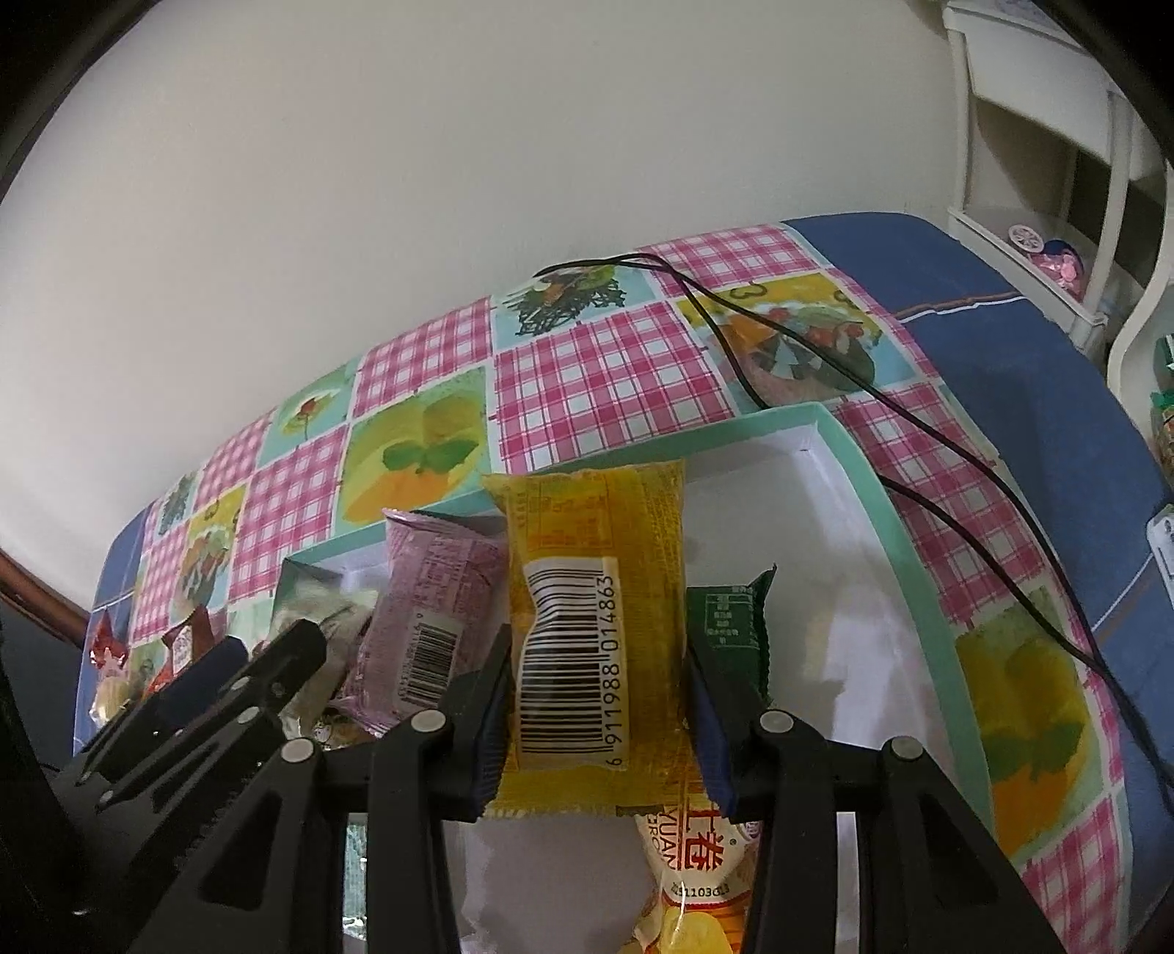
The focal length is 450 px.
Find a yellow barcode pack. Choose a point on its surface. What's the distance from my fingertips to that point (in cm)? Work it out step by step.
Where the fingertips would meet: pixel (598, 641), depth: about 12.9 cm
Yellow barcode pack: pixel (596, 564), depth: about 10.5 cm
Forward = object depth - fingertip depth = 10.5 - 12.9 = -2.4 cm
Right of the fingertips: about -0.1 cm
Down from the fingertips: about -2.5 cm
Distance = sqrt(forward^2 + right^2 + down^2) = sqrt((-2.4)^2 + (-0.1)^2 + (-2.5)^2) = 3.5 cm
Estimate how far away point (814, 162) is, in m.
0.28
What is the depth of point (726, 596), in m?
0.14
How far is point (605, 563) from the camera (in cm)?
10.6
